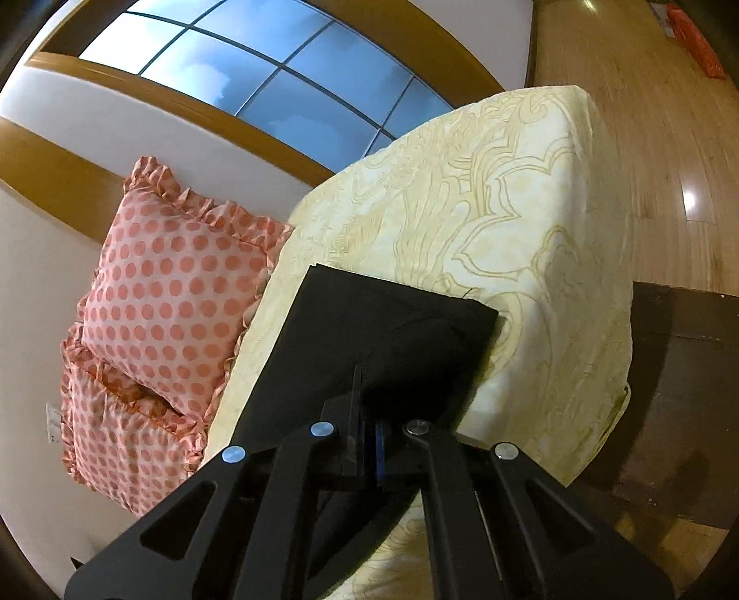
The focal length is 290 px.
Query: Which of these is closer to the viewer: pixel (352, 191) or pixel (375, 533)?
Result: Pixel (375, 533).
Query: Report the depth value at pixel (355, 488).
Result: 6.3 cm.
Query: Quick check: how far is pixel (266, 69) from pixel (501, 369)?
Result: 127.4 cm.
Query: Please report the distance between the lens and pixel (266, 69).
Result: 80.3 cm.
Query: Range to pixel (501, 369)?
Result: 8.4 cm.
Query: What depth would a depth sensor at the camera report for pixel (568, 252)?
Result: 8.8 cm.
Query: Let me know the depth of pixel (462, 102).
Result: 113.0 cm.
